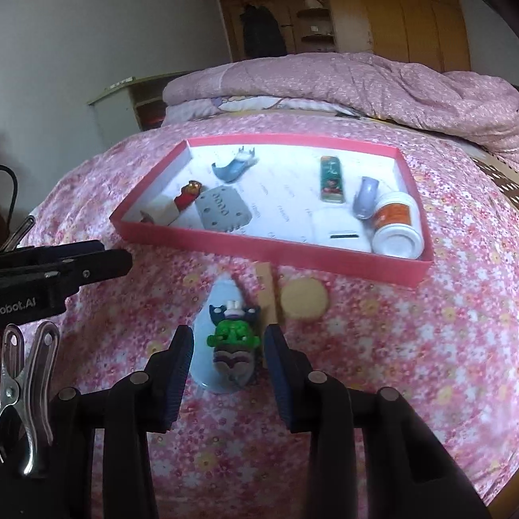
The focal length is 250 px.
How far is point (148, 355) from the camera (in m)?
0.163
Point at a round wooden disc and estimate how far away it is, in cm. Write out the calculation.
Location: (304, 296)
Edge pixels: (280, 298), (328, 298)
Size in pixels = 328 - 280 = 48 px
True size: about 3.2 cm
Depth = focal length * true size / size in pixels = 250 * 3.2 / 48 = 16.7 cm
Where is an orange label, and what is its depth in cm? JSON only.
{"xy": [392, 213], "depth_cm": 14.4}
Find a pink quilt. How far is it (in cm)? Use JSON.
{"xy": [397, 90], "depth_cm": 44.6}
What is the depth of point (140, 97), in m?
1.179
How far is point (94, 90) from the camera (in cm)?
116.1
